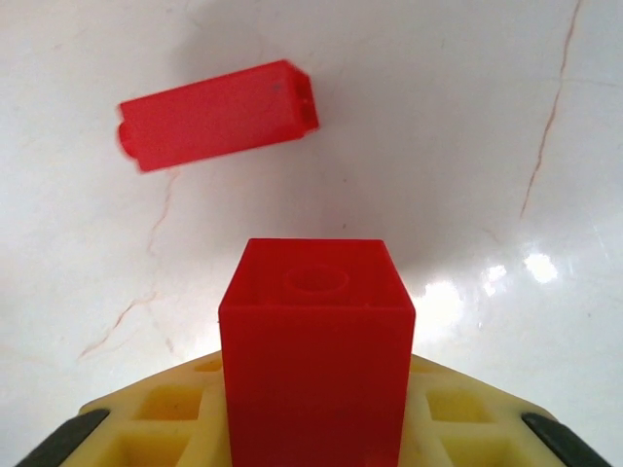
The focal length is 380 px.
quick q: pixel (422, 68) farther from cam than pixel (65, 310)? True or false?
False.

Please tell me the depth of pixel (350, 46) as seen from the camera. I need it in inches. A rough figure will do.
4

What's the camera's distance to pixel (573, 334), in inches? A rough figure will do.
5

Could you estimate how far pixel (501, 110) is from the camera, in inches? A rough figure will do.
4

I need to know: is pixel (488, 134) over 1.7 inches from the camera? True or false?
True.

